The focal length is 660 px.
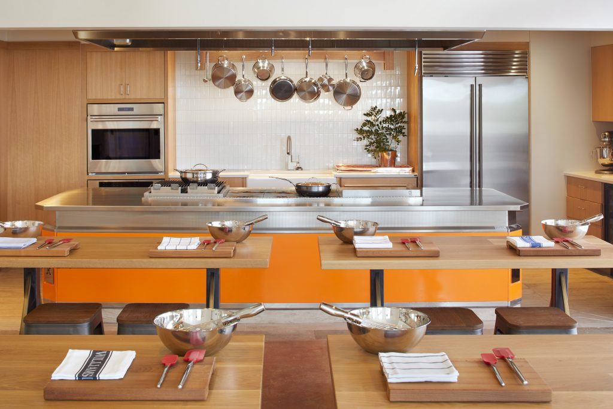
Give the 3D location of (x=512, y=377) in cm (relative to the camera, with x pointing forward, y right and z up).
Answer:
(157, 49, -41)

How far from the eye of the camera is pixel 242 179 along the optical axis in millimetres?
6812

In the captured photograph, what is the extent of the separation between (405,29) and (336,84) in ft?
3.60

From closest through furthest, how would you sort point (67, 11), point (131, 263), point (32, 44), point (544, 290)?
point (131, 263) → point (67, 11) → point (544, 290) → point (32, 44)

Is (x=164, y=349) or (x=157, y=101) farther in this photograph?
(x=157, y=101)

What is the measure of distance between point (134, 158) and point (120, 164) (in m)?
0.16

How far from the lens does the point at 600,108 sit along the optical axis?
22.3ft

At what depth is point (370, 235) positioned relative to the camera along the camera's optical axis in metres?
3.37

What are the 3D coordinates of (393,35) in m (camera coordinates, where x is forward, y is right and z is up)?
(4.26, 0.56, 1.10)

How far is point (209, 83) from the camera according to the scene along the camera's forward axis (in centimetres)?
736

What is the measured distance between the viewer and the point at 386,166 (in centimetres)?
713

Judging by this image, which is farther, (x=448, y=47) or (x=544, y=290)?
(x=544, y=290)

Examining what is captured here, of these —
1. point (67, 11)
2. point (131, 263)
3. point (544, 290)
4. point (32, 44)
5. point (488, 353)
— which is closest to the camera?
point (488, 353)

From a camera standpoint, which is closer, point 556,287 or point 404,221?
point 556,287

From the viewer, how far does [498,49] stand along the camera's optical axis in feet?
22.6

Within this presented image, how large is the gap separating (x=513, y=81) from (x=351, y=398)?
19.8 ft

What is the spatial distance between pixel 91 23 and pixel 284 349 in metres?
2.37

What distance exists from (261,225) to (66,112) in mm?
3360

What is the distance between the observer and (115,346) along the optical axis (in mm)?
1855

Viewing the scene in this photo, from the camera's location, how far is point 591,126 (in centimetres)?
705

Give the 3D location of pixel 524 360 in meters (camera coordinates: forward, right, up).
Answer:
(1.66, 0.55, -0.40)

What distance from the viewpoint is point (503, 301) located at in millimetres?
4613

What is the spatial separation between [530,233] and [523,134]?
108 centimetres
